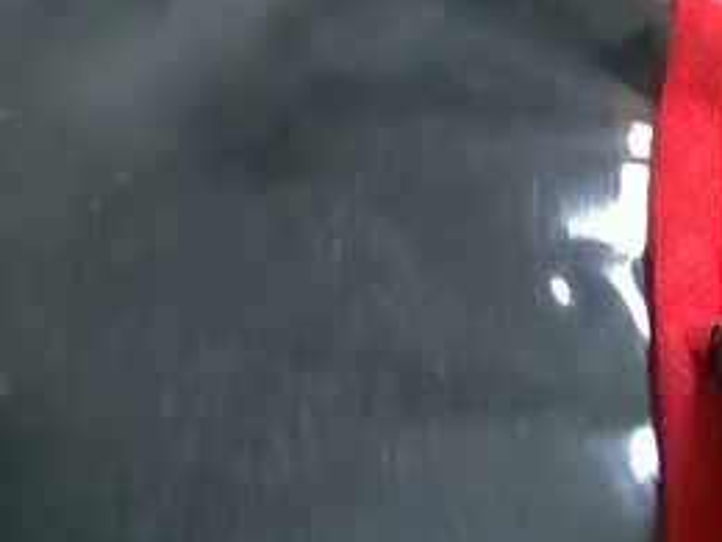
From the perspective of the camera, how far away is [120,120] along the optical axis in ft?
0.396

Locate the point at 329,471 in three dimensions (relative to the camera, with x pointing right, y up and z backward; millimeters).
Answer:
(-3, -18, -101)

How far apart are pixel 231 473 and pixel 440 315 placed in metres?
0.026

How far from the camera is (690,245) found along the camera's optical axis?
112 mm

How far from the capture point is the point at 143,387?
0.344 ft

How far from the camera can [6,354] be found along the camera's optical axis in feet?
0.346

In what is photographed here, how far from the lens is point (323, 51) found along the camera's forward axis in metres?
0.125

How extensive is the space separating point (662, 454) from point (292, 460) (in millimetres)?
34

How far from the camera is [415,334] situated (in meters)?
0.108

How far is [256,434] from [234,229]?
0.023m

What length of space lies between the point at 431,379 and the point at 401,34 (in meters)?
0.042

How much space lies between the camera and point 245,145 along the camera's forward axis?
119mm

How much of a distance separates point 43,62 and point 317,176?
36mm

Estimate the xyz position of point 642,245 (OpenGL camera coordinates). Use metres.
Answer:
(0.028, 0.002, -0.113)

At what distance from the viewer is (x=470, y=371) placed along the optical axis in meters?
0.106

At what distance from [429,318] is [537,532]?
23mm

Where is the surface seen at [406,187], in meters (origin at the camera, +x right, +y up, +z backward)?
(0.005, 0.009, -0.116)

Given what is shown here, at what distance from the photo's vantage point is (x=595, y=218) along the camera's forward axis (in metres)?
0.114
